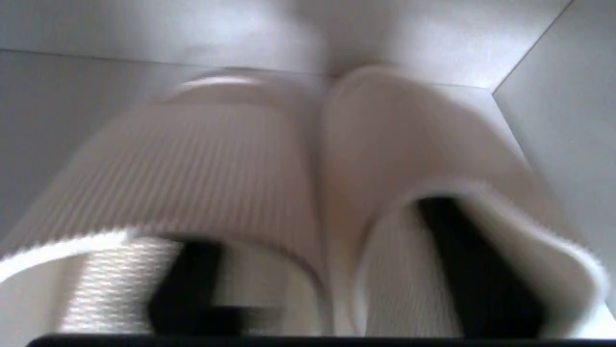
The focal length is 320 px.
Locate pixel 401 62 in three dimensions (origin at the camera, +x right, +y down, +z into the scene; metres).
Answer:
(0.067, -0.077, 0.221)

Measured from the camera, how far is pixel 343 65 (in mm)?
221

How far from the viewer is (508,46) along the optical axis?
0.214 m

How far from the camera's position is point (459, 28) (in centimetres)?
20.0

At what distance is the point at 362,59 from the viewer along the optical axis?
0.708ft

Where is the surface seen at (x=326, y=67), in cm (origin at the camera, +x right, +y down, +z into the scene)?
(1.5, -7.3, 22.3)

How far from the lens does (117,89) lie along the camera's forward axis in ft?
0.699

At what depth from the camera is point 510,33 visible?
205 millimetres

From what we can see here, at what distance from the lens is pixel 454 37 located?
20.6 centimetres

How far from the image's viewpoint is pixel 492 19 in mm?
196

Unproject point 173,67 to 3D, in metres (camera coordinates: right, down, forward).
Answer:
(-0.092, -0.072, 0.219)

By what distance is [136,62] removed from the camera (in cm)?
21.9
